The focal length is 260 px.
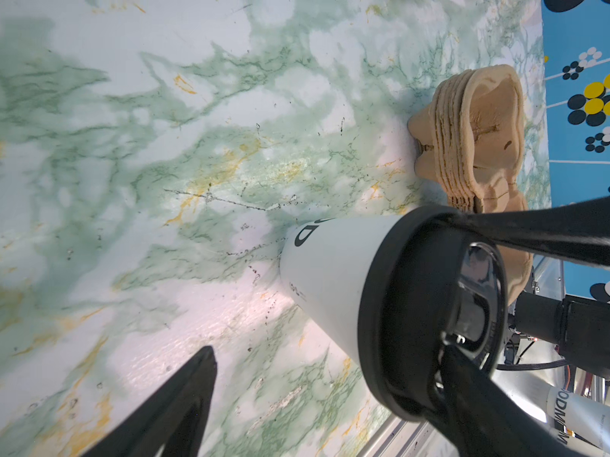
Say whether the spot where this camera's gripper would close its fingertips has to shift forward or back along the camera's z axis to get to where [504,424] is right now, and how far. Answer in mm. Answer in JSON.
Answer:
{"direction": "back", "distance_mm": 36}

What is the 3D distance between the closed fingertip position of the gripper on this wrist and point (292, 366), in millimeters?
124

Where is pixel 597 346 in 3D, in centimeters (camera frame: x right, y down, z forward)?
(37.4, 14.3, 30.9)

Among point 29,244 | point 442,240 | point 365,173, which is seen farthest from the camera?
point 365,173

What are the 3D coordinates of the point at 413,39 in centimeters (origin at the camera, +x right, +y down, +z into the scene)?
(11.5, -18.7, 25.2)

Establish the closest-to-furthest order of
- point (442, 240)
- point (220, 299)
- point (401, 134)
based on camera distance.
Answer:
1. point (442, 240)
2. point (220, 299)
3. point (401, 134)

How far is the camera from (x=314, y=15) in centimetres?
18.9

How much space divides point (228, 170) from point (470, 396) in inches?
6.24

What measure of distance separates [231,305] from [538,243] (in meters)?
0.166

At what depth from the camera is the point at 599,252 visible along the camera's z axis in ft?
0.243

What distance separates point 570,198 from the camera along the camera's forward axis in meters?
0.526

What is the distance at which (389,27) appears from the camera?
0.762ft

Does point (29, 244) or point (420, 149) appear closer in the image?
point (29, 244)

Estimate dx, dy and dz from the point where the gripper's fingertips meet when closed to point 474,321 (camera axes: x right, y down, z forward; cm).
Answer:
(6.0, -1.2, 0.0)

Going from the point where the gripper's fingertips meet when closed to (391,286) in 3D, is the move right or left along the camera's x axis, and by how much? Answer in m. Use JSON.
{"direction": "right", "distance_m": 0.028}

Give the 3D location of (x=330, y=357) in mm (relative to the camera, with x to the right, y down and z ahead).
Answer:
(24, 104, 227)

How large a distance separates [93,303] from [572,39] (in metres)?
0.812

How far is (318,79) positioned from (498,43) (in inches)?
14.10

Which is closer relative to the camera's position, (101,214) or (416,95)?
(101,214)

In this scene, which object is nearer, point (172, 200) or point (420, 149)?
point (172, 200)

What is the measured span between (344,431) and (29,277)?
251 millimetres

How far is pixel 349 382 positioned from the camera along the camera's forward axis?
0.241 metres

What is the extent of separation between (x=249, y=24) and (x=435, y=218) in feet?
0.539

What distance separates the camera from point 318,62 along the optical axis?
195mm

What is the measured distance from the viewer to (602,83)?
1.446 feet

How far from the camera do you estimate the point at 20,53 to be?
0.386ft

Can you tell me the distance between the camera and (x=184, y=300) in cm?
16.2
